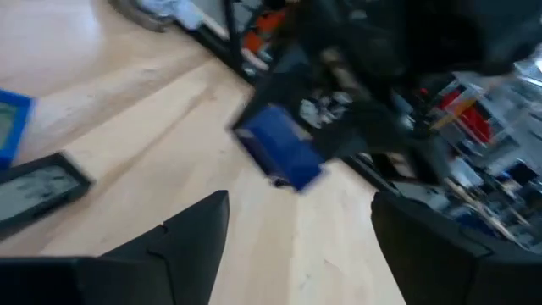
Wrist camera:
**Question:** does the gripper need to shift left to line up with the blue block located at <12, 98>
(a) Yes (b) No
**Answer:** a

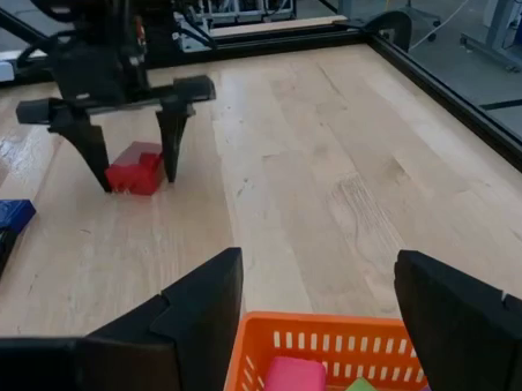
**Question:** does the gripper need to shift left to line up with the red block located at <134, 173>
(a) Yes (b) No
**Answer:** a

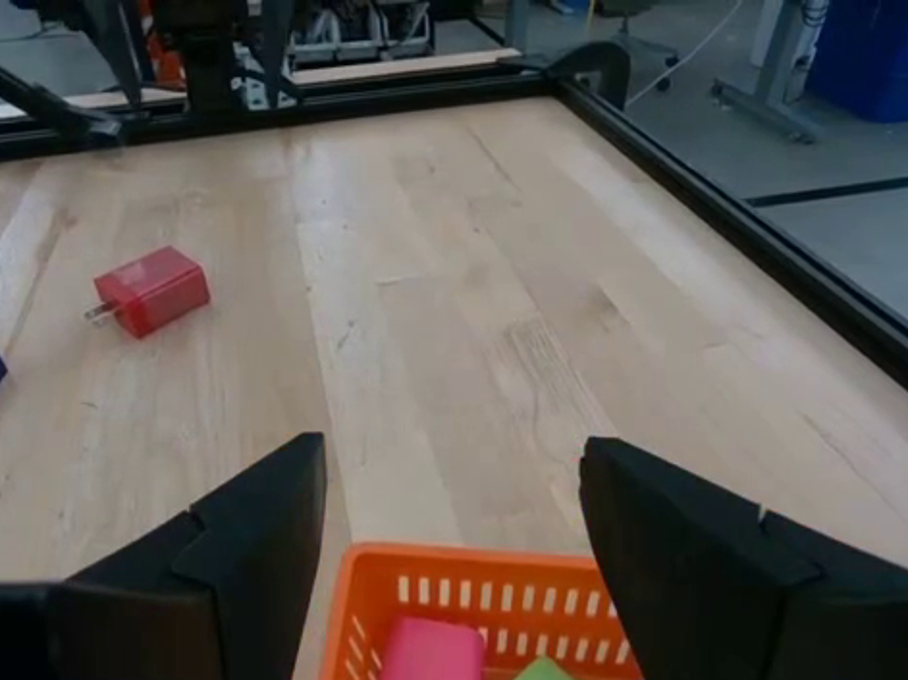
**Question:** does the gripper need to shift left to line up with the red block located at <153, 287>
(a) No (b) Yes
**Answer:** b

